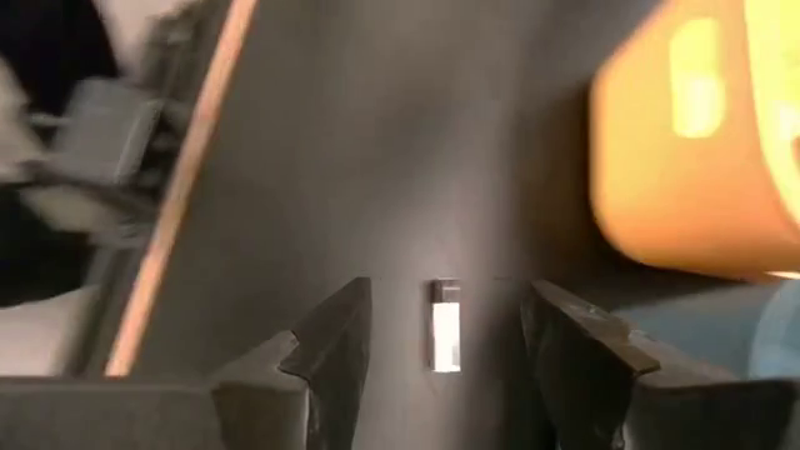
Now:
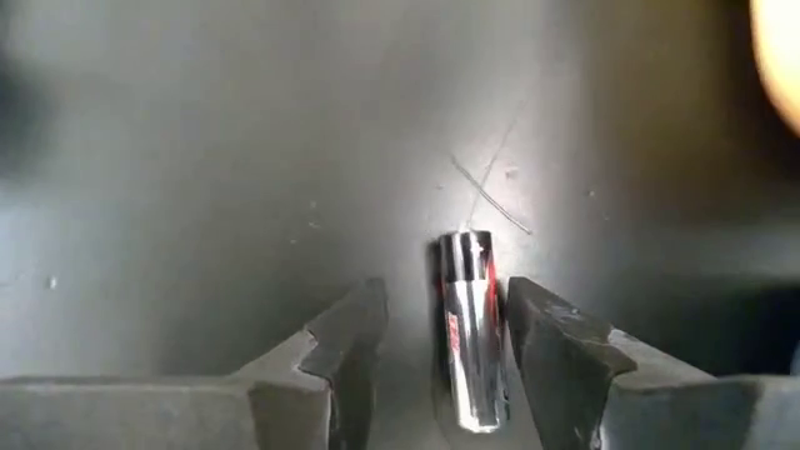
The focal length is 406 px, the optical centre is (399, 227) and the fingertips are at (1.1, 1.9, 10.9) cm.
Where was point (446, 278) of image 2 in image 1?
[436, 302]
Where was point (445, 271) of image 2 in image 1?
[436, 298]
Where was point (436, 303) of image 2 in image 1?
[425, 316]
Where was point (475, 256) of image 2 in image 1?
[455, 292]
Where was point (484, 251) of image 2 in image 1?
[459, 291]
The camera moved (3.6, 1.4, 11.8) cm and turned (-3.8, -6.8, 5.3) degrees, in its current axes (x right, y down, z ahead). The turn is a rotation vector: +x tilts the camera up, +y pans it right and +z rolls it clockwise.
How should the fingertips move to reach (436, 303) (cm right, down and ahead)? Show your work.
In image 1: (425, 316)
Lens distortion: small
Without the rotation = (425, 316) rotated by (3.8, 6.8, -5.3) degrees = (480, 284)
Shift in x = 480 − 436 = 44 px
Pixels from centre = 480 − 399 = 81 px
Depth = (focal length × move right − pixels from centre × move ahead) ÷ shift = (406 × 3.6 − 81 × 11.8) ÷ 44 = (1461.6 − 955.8) ÷ 44 = 505.8 ÷ 44 = 11.5 cm
Right of the camera = (x − centre x) × depth ÷ focal length = (436 − 399) × 11.5 ÷ 406 = 1.0 cm
Down from the camera = (y − centre y) × depth ÷ focal length = (303 − 227) × 11.5 ÷ 406 = 2.2 cm
From the fingertips = (right, down, depth) − fingertips = (1.0, 2.2, 11.5) − (1.1, 1.9, 10.9) = (-0.1, 0.3, 0.6) cm
Would the fingertips close on that exact spot? yes
